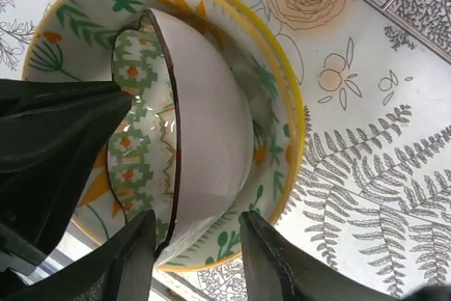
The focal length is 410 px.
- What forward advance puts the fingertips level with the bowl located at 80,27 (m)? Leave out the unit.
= 0.069
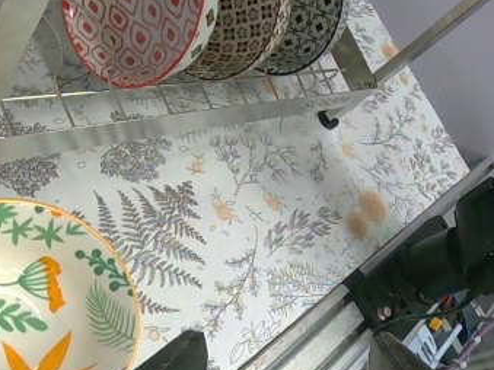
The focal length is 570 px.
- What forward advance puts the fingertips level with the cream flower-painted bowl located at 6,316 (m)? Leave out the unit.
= 0.099
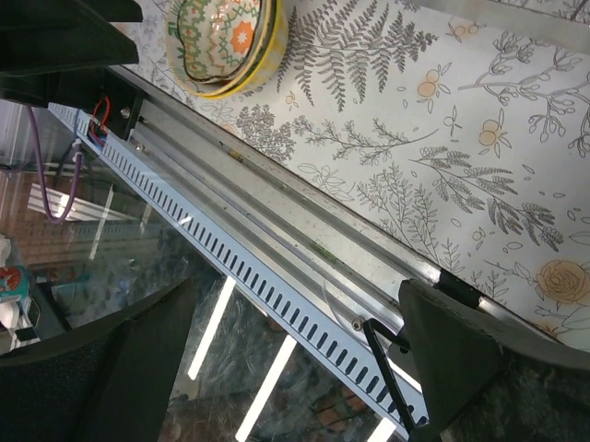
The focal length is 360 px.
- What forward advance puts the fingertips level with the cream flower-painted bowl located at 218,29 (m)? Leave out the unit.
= 0.277
